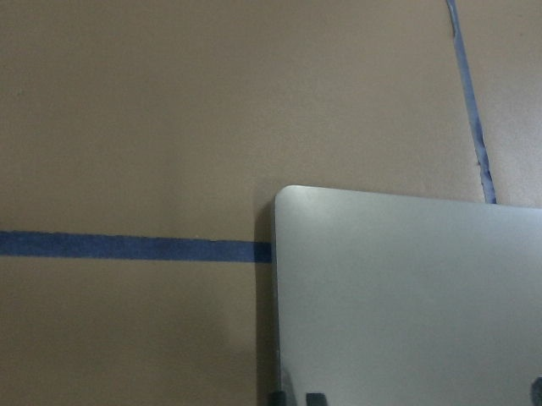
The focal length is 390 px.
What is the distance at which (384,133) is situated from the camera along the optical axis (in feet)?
0.779

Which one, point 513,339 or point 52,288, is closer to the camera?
point 52,288

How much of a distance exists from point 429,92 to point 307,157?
11.0 centimetres

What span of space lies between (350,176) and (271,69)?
7.4 centimetres

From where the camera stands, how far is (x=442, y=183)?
0.244m

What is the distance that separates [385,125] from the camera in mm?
240

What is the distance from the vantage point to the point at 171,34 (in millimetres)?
204

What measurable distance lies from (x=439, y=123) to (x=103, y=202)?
8.21 inches

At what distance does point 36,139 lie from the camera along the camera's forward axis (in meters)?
0.166

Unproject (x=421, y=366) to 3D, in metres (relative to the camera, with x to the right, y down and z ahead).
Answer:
(0.074, 0.080, 0.194)

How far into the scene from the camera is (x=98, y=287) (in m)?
0.160

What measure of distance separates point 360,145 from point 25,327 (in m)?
0.184

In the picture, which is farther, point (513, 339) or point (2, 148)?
point (513, 339)

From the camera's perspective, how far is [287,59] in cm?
22.6

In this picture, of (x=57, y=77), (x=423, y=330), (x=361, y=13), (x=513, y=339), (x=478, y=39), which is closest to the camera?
(x=57, y=77)

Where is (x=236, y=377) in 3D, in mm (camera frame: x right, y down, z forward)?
(-15, 74, 169)

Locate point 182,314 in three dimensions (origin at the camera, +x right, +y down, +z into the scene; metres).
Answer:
(-0.038, 0.047, 0.168)

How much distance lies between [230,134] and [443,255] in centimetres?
13.3

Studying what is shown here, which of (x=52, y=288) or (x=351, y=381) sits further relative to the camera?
(x=351, y=381)

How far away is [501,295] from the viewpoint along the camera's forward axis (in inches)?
8.89

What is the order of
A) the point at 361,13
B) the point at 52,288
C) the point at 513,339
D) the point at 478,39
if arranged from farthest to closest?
the point at 478,39 → the point at 361,13 → the point at 513,339 → the point at 52,288

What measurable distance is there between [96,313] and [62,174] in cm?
6.0

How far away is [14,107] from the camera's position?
0.166 m
